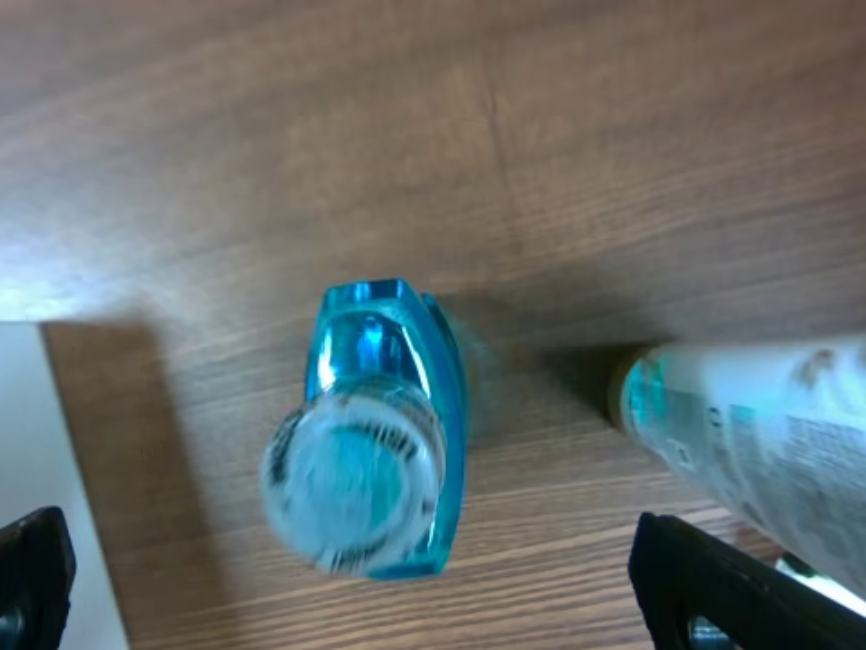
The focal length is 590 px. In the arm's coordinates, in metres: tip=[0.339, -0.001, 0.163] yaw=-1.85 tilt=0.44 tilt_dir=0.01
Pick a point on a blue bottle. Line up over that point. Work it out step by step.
Blue bottle: at (372, 434)
Where the gripper would land: (371, 521)
Gap right in the image ≈ 0.000 m
Gap up in the image ≈ 0.015 m
Image right, in the arm's axes = (cos(yaw), sin(yaw)) = (cos(-1.85), sin(-1.85)) = (-0.276, -0.961)
Image up, in the arm's axes = (-sin(yaw), cos(yaw)) = (0.961, -0.276)
Move = gap right · image right + gap up · image up = 0.000 · (-0.276, -0.961) + 0.015 · (0.961, -0.276) = (0.014, -0.004) m
New position = tip + move = (0.339, -0.001) + (0.014, -0.004) = (0.353, -0.005) m
Length of the move = √(0.014² + (-0.004)²) = 0.015 m
Lined up to begin with (within 0.02 m)? 0.015 < 0.02, so yes
